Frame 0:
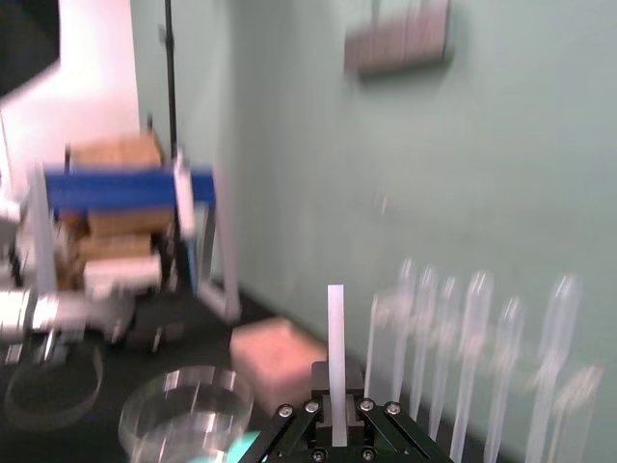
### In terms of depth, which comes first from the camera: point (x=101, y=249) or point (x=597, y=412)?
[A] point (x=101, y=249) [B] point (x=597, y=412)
B

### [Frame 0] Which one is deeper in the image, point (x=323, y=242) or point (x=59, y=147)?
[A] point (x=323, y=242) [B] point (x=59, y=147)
B

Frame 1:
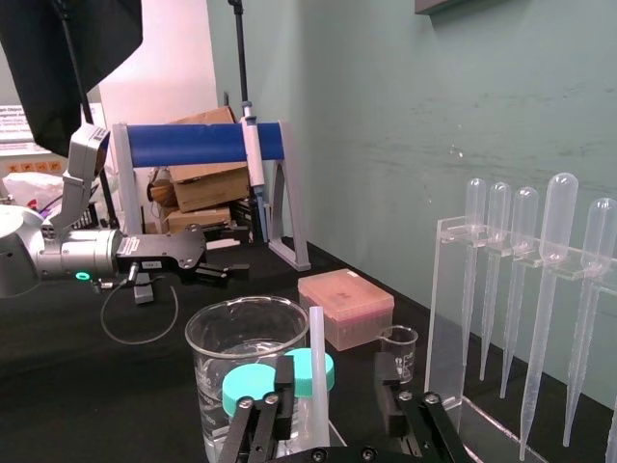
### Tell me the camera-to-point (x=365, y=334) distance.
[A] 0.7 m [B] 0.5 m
B

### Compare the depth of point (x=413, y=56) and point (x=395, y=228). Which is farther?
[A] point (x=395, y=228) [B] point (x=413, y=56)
A

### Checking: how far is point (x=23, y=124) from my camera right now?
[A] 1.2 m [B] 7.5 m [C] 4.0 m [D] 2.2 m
D

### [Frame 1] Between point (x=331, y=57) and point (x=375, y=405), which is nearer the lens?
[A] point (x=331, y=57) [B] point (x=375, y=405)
B

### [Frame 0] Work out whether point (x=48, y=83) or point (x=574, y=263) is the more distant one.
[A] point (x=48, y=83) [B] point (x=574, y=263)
A

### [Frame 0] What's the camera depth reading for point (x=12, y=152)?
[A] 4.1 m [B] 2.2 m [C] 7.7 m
B

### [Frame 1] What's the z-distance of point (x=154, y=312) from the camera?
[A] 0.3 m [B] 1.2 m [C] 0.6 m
C

